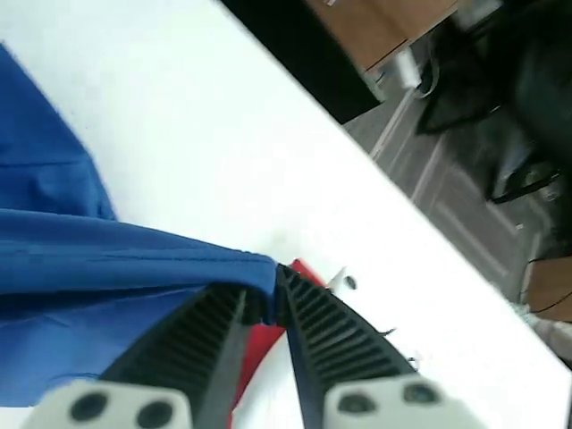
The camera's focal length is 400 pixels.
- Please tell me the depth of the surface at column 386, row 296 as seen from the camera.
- 41.2 centimeters
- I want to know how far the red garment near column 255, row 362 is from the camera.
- 26.2 centimeters
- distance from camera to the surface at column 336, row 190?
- 41.4 centimeters
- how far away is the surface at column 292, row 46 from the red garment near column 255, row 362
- 98.2 centimeters
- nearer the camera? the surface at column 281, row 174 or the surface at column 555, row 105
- the surface at column 281, row 174
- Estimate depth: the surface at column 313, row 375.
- 8.6 centimeters
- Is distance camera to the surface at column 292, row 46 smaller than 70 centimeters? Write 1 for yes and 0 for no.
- 0
